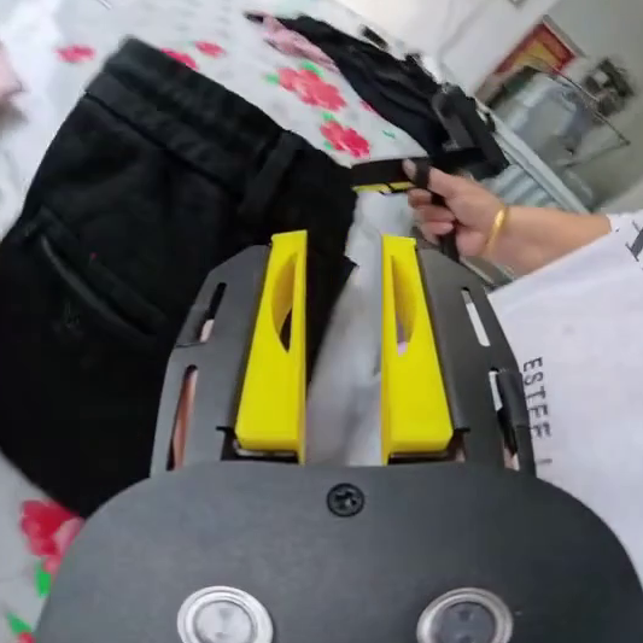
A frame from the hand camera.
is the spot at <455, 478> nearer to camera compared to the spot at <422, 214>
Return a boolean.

True

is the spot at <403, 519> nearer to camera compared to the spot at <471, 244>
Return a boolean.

True

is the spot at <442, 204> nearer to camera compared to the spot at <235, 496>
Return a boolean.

False

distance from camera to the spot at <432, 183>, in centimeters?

~32.5 cm.

